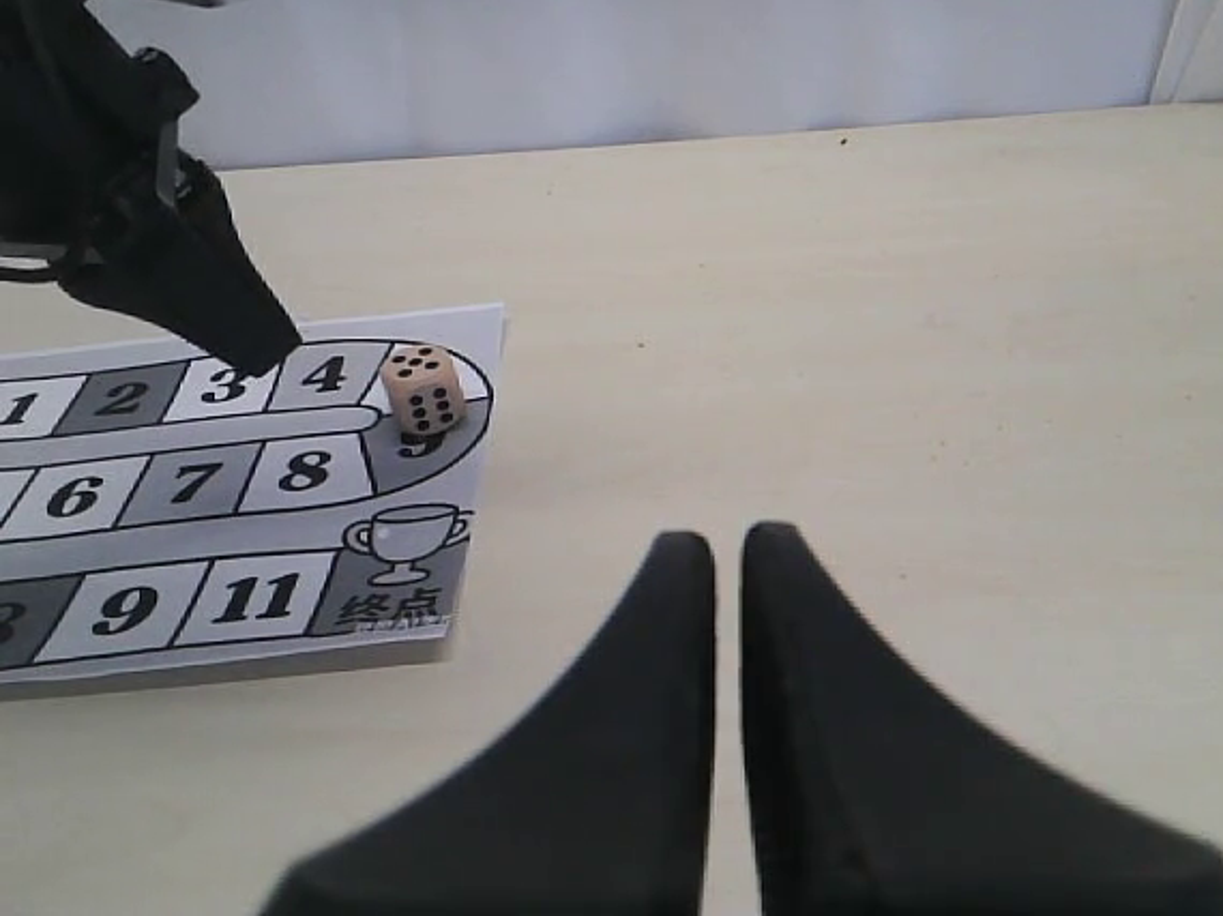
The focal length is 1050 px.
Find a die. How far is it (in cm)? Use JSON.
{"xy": [425, 400], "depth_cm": 43.4}
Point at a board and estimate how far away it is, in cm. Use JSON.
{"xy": [202, 513], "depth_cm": 41.5}
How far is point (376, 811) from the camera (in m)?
0.30
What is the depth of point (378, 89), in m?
0.66
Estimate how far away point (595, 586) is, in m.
0.37
